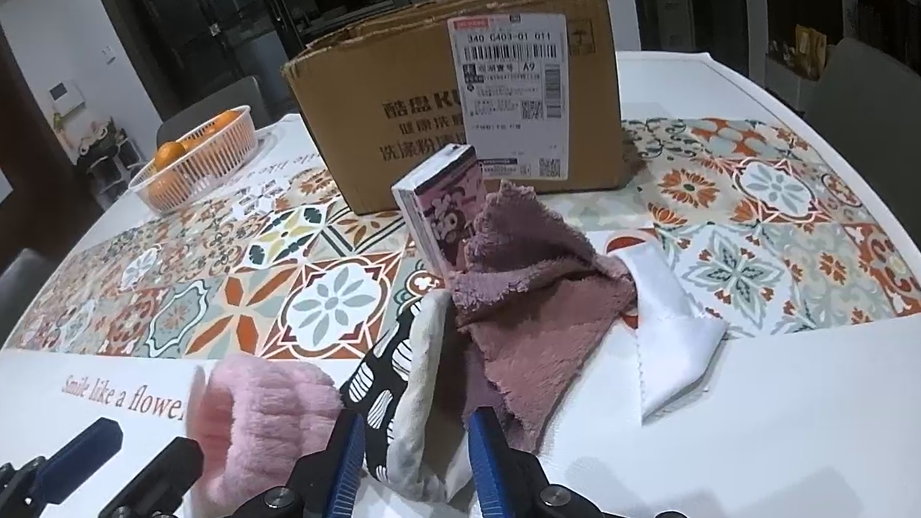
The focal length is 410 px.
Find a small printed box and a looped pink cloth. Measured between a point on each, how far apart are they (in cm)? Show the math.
Small printed box: pixel (440, 195), depth ≈ 22.1 cm
Looped pink cloth: pixel (260, 413), depth ≈ 15.0 cm
Difference in the image plane ≈ 12.9 cm
Depth difference = 22.1 - 15.0 = 7.1 cm
Straight-line distance = sqrt(difference in the image plane^2 + depth difference^2) = sqrt(12.9^2 + 7.1^2) = 14.7 cm
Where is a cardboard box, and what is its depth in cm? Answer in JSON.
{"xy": [377, 93], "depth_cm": 25.5}
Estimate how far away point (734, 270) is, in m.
0.195
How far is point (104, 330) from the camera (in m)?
0.391
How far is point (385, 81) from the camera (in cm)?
24.6
